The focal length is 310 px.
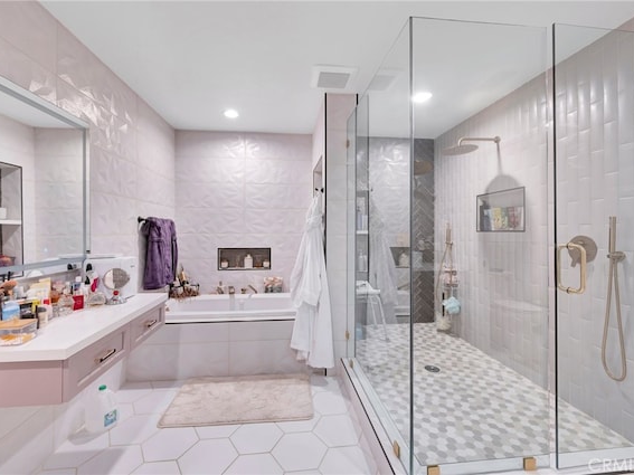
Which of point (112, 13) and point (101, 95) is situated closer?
point (112, 13)

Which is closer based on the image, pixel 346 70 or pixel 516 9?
pixel 516 9

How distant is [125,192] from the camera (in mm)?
2449

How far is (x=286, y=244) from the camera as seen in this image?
3.70 meters

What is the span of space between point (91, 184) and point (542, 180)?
2.74 m

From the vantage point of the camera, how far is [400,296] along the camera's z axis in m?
1.74

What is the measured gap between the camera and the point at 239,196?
3600mm

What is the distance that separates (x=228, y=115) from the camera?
10.1 ft

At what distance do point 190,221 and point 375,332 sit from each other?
2473 millimetres

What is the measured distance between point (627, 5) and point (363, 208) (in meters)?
1.76

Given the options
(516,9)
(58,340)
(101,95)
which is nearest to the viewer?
(58,340)

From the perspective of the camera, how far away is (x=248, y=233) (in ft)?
11.9

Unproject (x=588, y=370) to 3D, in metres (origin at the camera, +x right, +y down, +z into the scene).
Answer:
(1.57, 0.77, 1.82)

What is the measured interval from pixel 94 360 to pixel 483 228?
2058 millimetres

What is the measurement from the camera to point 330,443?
1847 mm

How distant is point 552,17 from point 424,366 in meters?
2.06

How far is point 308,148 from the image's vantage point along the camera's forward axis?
147 inches

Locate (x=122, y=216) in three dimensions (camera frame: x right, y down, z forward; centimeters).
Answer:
(-155, -17, 240)

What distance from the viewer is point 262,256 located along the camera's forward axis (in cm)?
370

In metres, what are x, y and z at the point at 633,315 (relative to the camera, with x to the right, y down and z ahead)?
(1.70, 0.42, 1.70)

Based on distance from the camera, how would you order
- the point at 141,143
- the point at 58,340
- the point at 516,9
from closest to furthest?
the point at 58,340
the point at 516,9
the point at 141,143

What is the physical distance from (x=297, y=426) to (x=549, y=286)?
169 centimetres

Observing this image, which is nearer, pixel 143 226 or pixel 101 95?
pixel 101 95
